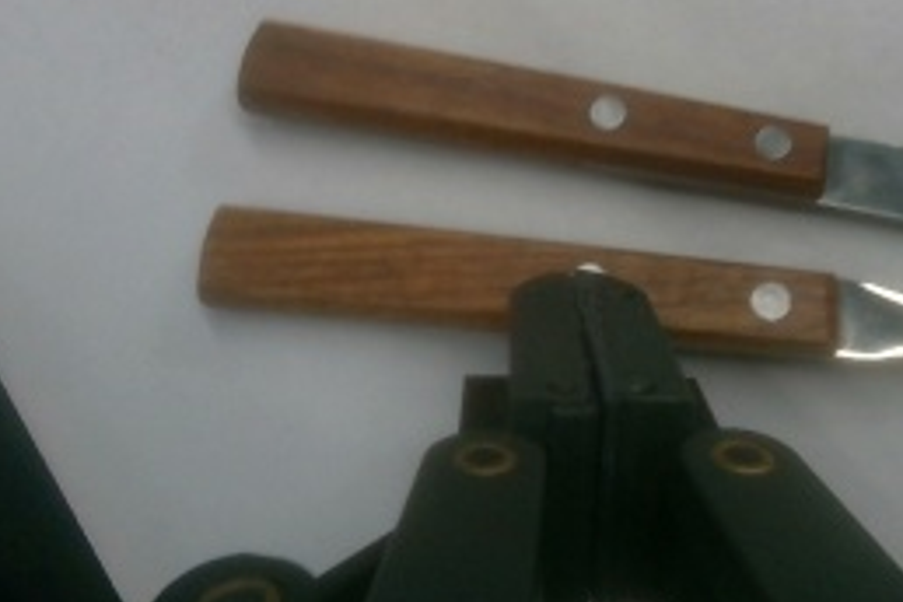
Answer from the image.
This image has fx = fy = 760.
the knife at (320, 75) to the riveted wooden handle at (365, 82) straight line (cm): 0.8
